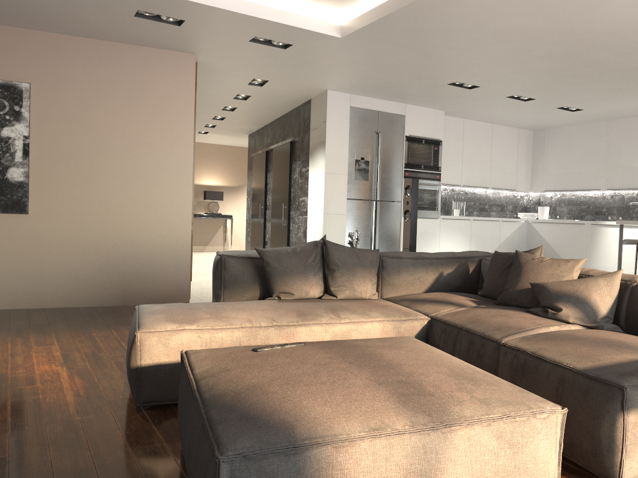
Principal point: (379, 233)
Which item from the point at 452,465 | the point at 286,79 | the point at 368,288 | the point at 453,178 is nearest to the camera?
the point at 452,465

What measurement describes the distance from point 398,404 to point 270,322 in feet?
4.43

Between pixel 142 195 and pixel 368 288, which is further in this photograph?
pixel 142 195

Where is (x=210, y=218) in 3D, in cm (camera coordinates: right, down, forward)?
(-377, -35, 1228)

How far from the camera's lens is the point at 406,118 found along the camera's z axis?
749 cm

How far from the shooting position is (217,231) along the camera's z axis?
42.1 feet

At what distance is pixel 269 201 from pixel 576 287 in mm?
7122

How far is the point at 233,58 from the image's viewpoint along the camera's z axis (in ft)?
18.3

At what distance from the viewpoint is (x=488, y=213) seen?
9.24 meters

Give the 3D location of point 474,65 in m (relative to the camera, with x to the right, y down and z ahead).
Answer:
(0.96, -1.69, 5.50)

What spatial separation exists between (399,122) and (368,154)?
26.7 inches

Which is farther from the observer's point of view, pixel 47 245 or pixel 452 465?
pixel 47 245

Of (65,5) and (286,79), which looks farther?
(286,79)

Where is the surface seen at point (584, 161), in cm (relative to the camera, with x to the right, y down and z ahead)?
(316, -111, 846)

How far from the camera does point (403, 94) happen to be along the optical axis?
22.7 ft

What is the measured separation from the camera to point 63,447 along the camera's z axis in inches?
84.3

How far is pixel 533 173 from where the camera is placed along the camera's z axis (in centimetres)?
927

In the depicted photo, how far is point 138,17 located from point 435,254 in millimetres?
3085

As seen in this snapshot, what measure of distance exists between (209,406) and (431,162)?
650 cm

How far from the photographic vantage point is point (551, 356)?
2.28 metres

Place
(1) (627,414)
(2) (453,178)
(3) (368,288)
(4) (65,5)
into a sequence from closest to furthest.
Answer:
(1) (627,414)
(3) (368,288)
(4) (65,5)
(2) (453,178)

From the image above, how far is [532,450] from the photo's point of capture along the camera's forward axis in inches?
63.5

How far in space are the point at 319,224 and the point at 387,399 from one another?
215 inches
